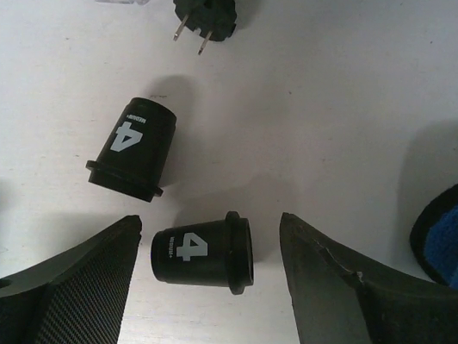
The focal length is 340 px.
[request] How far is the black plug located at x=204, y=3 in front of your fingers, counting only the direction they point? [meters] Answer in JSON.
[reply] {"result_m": 0.08}
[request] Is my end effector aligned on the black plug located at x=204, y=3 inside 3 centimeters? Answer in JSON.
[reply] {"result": false}
